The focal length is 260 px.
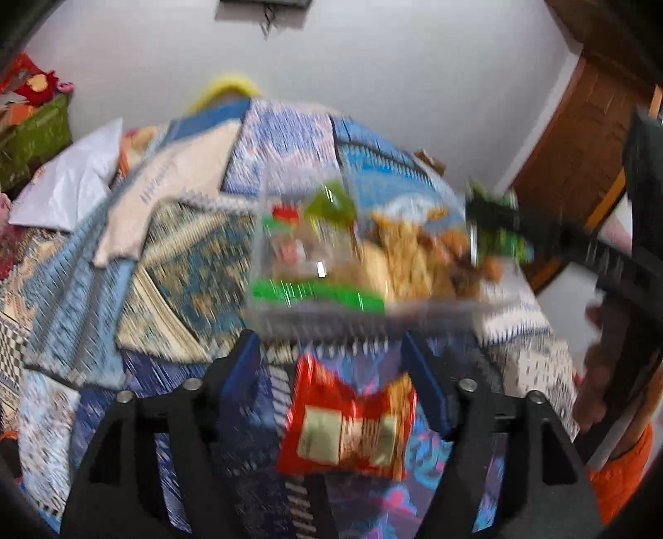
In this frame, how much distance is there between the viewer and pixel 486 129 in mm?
1335

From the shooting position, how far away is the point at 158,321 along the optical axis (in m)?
0.180

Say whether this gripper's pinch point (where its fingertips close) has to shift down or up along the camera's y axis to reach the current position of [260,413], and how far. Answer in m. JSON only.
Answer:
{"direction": "down", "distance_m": 0.067}

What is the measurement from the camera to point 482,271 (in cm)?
21.5

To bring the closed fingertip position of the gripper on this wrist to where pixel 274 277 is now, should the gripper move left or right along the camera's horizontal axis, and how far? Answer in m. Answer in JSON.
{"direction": "left", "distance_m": 0.033}

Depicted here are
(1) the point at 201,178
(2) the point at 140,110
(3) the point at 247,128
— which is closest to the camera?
(1) the point at 201,178

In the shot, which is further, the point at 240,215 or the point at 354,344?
the point at 240,215

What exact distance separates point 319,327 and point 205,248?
5.96 inches

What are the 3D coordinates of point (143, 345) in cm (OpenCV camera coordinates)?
(-15.1, 6.2, 15.7)

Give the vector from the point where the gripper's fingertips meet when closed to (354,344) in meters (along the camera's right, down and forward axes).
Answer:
(0.019, 0.031, 0.080)

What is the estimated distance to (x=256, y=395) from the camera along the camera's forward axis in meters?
0.163

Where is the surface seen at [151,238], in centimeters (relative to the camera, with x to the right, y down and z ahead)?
(-19.2, -3.1, 22.0)

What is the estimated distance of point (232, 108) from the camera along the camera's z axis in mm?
426

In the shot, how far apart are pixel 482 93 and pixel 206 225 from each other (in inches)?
68.03

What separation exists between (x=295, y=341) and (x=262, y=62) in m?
1.232

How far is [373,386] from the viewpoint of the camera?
0.186 m

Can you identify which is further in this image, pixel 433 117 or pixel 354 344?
pixel 433 117

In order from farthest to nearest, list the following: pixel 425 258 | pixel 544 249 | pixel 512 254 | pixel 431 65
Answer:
1. pixel 431 65
2. pixel 425 258
3. pixel 512 254
4. pixel 544 249

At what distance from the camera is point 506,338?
259 millimetres

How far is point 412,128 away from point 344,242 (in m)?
1.471

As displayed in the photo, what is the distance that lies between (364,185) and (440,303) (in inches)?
9.22

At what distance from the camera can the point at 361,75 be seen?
1004 mm

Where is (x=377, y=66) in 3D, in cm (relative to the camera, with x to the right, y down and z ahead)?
(22.9, -100.6, 97.1)

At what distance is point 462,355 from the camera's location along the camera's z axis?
0.741ft

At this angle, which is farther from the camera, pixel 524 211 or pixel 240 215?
pixel 240 215

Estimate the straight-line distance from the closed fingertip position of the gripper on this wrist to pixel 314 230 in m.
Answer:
0.068

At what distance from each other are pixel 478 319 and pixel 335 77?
49.33 inches
